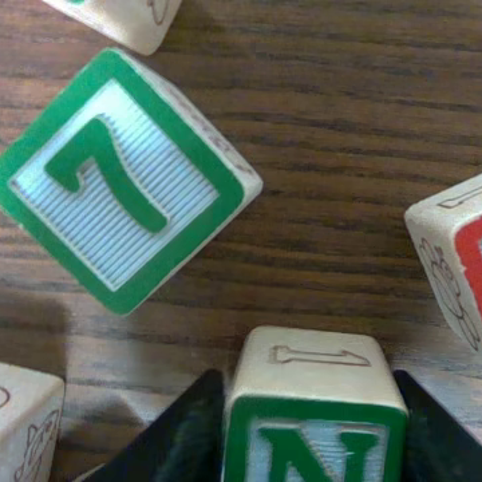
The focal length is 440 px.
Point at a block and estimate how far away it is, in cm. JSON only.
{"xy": [121, 180], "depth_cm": 6.5}
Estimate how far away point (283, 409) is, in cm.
6.9
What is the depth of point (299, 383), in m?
0.074
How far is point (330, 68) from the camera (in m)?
0.091
